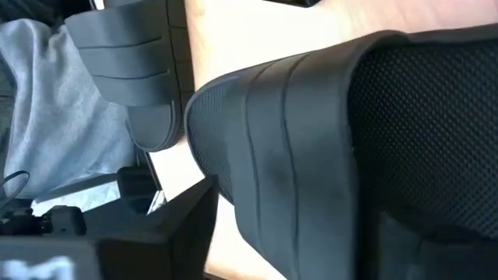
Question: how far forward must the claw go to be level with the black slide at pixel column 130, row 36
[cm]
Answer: 10.2 cm

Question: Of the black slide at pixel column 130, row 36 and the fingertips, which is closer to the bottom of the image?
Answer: the fingertips

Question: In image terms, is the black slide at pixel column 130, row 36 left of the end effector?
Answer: yes

